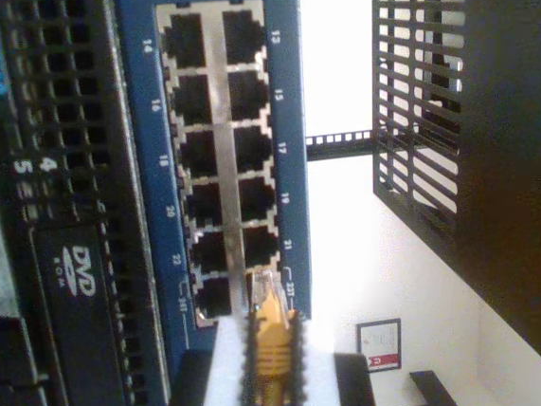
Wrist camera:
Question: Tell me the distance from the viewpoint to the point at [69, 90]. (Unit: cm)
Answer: ~13.1 centimetres

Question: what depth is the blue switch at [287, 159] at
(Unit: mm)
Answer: ~156 millimetres

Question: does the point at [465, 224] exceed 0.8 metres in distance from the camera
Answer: nope

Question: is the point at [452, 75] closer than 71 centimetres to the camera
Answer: yep

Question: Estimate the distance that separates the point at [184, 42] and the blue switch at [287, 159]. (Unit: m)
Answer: ~0.040 metres

